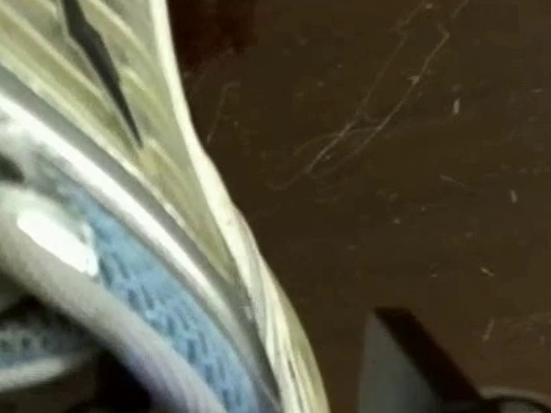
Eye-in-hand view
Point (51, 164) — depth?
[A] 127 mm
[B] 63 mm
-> A
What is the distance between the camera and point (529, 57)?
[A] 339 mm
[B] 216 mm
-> A
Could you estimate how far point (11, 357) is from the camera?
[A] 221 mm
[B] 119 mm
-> B
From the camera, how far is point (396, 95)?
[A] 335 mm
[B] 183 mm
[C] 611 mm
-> A
